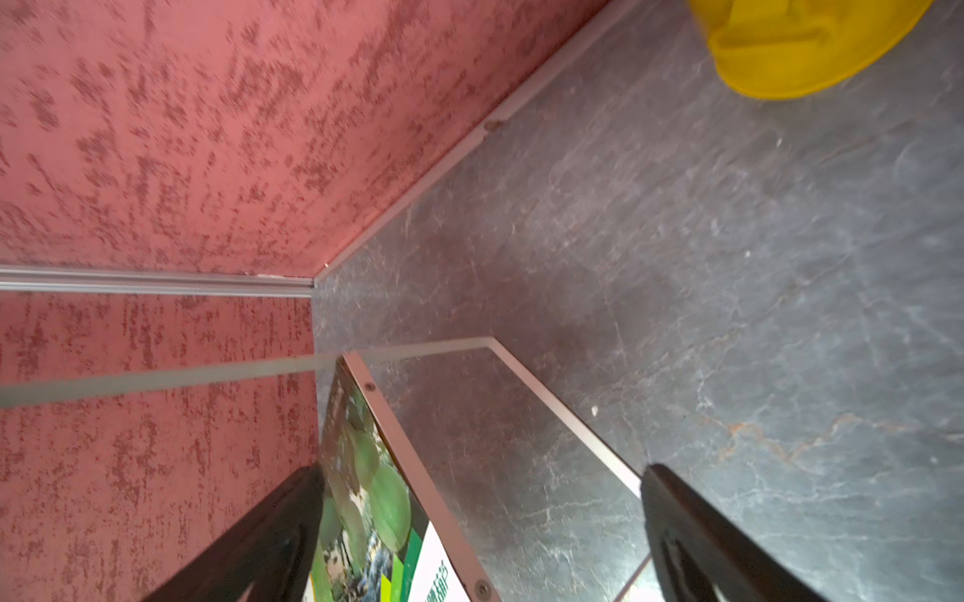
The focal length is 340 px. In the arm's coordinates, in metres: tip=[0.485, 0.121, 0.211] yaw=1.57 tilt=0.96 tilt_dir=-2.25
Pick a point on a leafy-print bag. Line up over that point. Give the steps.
Leafy-print bag: at (364, 495)
Spot straight below the gripper: (695, 394)
Error right in the picture ≈ -0.133 m
Error up in the picture ≈ -0.055 m
Picture right, in the arm's axes = (cos(yaw), sin(yaw)) = (cos(1.57), sin(1.57)) = (0.001, 1.000)
Picture up, in the arm's axes = (-sin(yaw), cos(yaw)) = (-1.000, 0.001)
Move = error right × picture right + error up × picture up = -0.133 × (0.001, 1.000) + (-0.055) × (-1.000, 0.001) = (0.055, -0.133) m
Target = tip + move = (0.485, 0.121) + (0.055, -0.133) = (0.540, -0.012) m
Length of the move = √(0.055² + (-0.133)²) = 0.144 m
Already lined up (within 0.02 m)? 0.144 ≥ 0.02, so no
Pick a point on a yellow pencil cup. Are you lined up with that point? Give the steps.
Yellow pencil cup: at (793, 46)
Spot straight below the gripper: (695, 394)
Error right in the picture ≈ 0.061 m
Error up in the picture ≈ 0.160 m
Picture right, in the arm's axes = (cos(yaw), sin(yaw)) = (cos(1.57), sin(1.57)) = (0.001, 1.000)
Picture up, in the arm's axes = (-sin(yaw), cos(yaw)) = (-1.000, 0.001)
Move = error right × picture right + error up × picture up = 0.061 × (0.001, 1.000) + 0.160 × (-1.000, 0.001) = (-0.160, 0.061) m
Target = tip + move = (0.485, 0.121) + (-0.160, 0.061) = (0.325, 0.182) m
Length of the move = √((-0.160)² + 0.061²) = 0.171 m
Lined up (within 0.02 m)? 0.171 ≥ 0.02, so no
